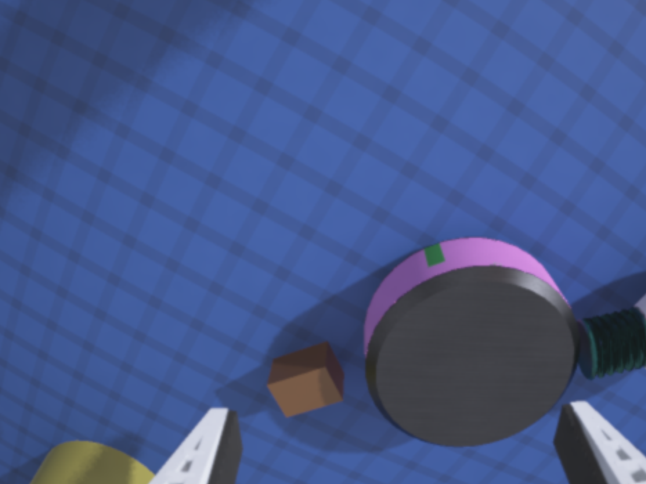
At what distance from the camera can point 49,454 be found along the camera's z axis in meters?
0.279

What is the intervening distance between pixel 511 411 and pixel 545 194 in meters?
0.088

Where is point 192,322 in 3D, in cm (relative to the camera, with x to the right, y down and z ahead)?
(-5.7, 3.5, 24.3)

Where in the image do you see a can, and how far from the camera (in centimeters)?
(468,343), 19.8 centimeters

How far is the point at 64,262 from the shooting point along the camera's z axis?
23.6 cm

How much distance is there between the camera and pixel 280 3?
0.624ft

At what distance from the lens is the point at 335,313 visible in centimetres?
23.6

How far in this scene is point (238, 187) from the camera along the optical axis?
218 mm

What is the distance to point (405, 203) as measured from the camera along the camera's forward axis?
216 millimetres

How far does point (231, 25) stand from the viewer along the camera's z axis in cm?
19.4

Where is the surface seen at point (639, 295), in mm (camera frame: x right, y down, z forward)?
(141, 24, 225)

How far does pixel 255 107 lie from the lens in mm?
205

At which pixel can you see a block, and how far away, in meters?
(306,379), 0.227 meters
